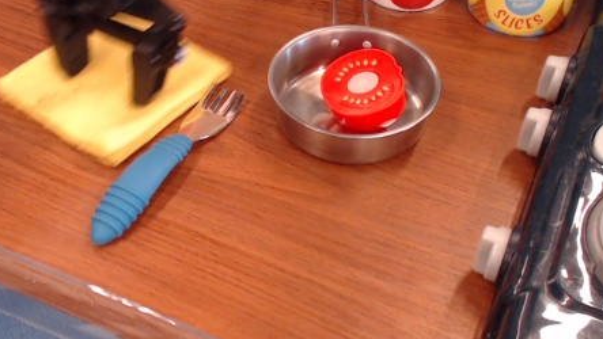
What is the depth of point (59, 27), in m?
0.494
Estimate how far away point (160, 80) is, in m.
0.512
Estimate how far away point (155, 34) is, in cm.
47.0
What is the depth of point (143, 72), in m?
0.481
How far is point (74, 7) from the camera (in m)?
0.494
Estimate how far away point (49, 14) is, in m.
0.491
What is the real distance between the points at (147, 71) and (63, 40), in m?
0.063
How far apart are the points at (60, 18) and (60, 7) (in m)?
0.007
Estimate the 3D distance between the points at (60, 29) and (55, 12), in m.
0.012
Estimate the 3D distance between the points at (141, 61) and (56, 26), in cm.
6.1
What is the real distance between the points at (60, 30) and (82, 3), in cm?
2.1
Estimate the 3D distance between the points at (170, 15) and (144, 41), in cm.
2.1
